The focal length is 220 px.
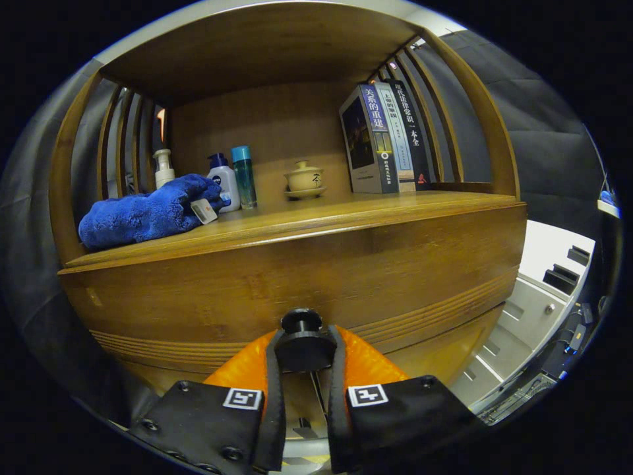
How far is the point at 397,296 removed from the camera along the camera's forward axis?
157mm

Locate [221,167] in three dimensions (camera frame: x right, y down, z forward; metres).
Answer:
(-0.189, -0.166, 0.387)

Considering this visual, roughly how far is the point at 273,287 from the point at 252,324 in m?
0.04

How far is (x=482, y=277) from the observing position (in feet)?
0.57

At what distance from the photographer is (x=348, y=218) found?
145 millimetres

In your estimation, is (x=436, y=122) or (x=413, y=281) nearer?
(x=413, y=281)

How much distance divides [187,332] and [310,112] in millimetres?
553

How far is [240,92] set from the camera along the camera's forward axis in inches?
16.10

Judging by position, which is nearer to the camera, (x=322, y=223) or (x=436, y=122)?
(x=322, y=223)

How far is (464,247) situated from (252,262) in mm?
177

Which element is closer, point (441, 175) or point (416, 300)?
point (416, 300)

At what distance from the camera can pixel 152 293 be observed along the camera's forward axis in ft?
0.42

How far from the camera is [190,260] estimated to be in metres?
0.13

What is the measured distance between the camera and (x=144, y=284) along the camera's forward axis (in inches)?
4.94

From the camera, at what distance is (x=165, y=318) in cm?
13.2

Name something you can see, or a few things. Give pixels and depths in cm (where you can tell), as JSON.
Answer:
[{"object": "pump bottle", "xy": [163, 168], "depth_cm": 35.2}, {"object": "drawer", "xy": [246, 290], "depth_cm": 13.7}, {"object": "pale cabinet", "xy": [527, 310]}, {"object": "lidded cup", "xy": [303, 178], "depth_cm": 40.6}, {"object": "small tag", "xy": [204, 210], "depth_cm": 24.6}, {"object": "countertop", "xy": [339, 214]}]

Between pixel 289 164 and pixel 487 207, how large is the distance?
0.43 meters

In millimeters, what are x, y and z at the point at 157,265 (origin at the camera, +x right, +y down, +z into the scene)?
(-116, 22, 125)
